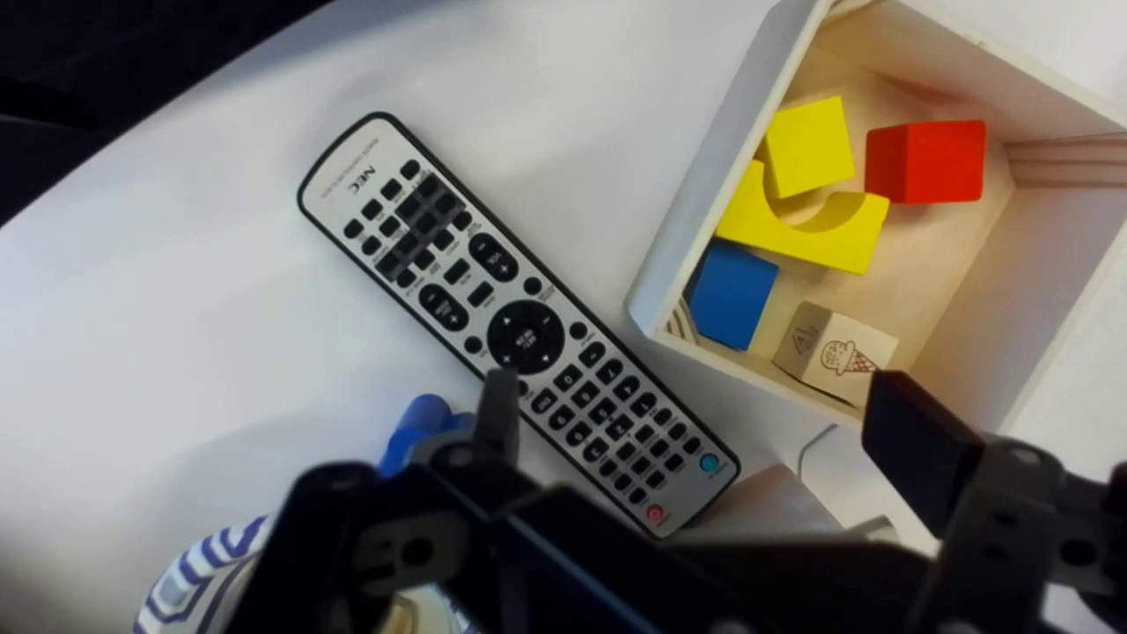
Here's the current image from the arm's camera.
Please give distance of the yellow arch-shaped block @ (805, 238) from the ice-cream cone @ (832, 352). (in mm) 46 mm.
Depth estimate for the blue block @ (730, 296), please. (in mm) 256 mm.
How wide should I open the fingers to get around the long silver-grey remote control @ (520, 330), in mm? 47 mm.
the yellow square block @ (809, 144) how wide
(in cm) 3.2 cm.
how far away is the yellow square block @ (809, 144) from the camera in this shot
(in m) 0.233 m.
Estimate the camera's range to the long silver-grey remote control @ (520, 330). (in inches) 9.6 in.
